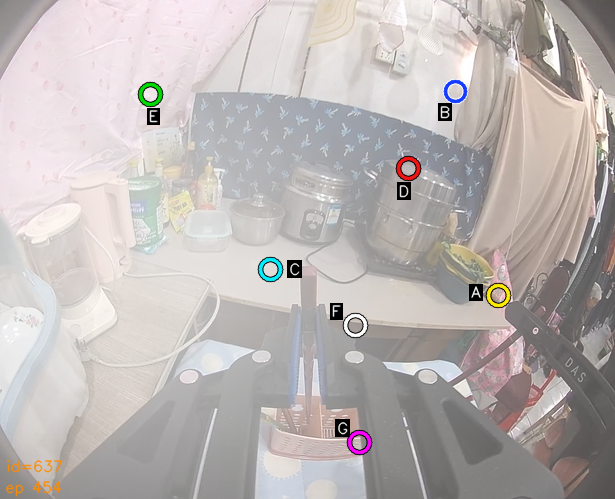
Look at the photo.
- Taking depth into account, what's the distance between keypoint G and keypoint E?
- 1.040 m.
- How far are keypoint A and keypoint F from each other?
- 0.698 m.
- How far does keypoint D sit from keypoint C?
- 0.517 m.
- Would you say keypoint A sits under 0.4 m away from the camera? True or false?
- False.
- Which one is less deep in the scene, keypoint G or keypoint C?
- Keypoint G.
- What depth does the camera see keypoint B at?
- 0.842 m.
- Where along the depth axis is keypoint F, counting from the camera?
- 0.728 m.
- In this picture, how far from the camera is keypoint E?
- 0.538 m.
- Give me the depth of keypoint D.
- 0.649 m.
